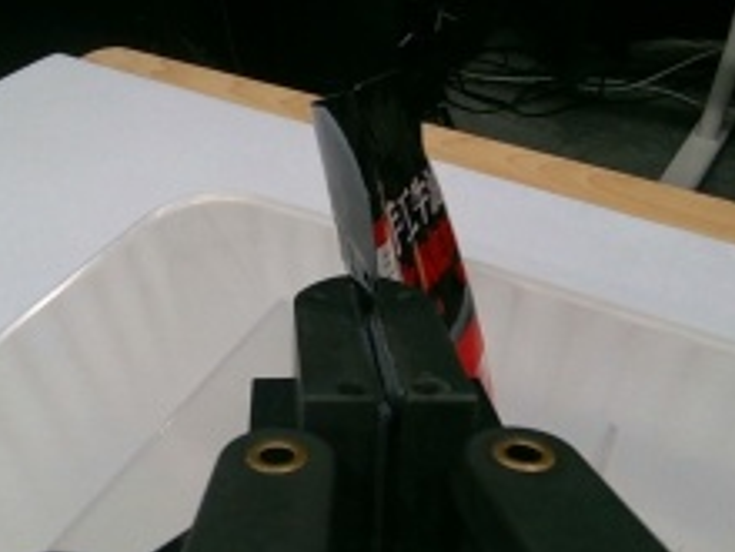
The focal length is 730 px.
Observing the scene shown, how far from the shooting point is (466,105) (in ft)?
5.847

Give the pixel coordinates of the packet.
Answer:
(405, 215)

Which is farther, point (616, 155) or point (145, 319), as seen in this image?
point (616, 155)

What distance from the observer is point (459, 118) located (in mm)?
1738

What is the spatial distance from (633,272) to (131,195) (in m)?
0.253

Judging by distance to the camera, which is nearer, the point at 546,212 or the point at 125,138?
the point at 546,212

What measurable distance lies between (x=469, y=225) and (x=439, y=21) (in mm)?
1499

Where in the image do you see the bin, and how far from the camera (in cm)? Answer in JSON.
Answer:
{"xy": [91, 373], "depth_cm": 20.7}

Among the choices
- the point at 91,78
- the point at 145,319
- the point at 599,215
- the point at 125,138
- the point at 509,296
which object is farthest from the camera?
the point at 91,78

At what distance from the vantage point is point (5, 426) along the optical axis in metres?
0.184

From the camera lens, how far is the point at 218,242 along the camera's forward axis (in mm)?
228

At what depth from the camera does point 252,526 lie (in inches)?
2.33

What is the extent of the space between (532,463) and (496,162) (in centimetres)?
37.2

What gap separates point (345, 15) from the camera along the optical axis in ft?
4.919

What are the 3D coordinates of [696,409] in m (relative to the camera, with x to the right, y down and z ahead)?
(0.081, 0.033, 0.188)

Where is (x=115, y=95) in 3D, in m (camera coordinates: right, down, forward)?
(-0.167, -0.120, 0.467)

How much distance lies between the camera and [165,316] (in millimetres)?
229

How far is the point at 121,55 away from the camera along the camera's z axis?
1.807 ft
